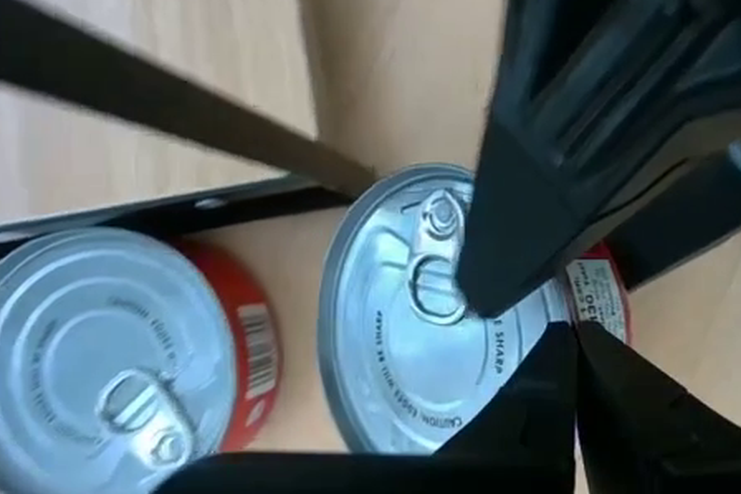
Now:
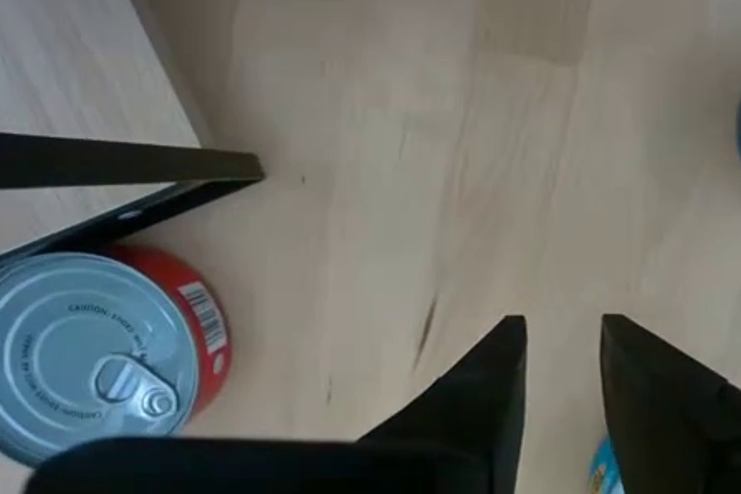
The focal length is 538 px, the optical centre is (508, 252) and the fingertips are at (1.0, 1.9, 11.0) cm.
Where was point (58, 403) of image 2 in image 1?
[55, 415]
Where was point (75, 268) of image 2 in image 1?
[134, 254]
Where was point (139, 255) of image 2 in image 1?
[208, 256]
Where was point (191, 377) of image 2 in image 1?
[218, 422]
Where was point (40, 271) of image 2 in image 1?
[95, 248]
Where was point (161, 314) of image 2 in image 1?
[207, 334]
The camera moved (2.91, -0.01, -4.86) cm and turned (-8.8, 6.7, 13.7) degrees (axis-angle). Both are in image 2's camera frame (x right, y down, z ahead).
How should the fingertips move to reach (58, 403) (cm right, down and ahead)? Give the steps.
Same point in image 1: (55, 415)
Lens distortion: small
Corrected for the turn = (55, 415) rotated by (8.8, -6.7, -13.7) degrees = (11, 455)
Disparity in y = 455 - 403 = 52 px
Pixels from centre = 455 - 252 = 203 px
Depth = (focal length * move down - pixels from centre * move ahead) / disparity = (538 * (-0.01) - 203 * (-4.86)) / 52 = (-5.38 - (-986.58)) / 52 = 981.2 / 52 = 18.9 cm
Right of the camera: about -16.0 cm
Down from the camera: about 5.4 cm
From the fingertips = (right, down, depth) - fingertips = (-16.0, 5.4, 18.9) - (1.0, 1.9, 11.0) = (-17.0, 3.5, 7.9) cm
Between the fingers? no
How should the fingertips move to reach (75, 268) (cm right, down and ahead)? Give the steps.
Same point in image 1: (134, 254)
Lens distortion: small, but the parallax is too slight for a reliable depth
Depth by eye: about 18.7 cm
Right of the camera: about -15.3 cm
Down from the camera: about 0.6 cm
From the fingertips = (right, down, depth) - fingertips = (-15.3, 0.6, 18.7) - (1.0, 1.9, 11.0) = (-16.3, -1.3, 7.7) cm
Between the fingers? no
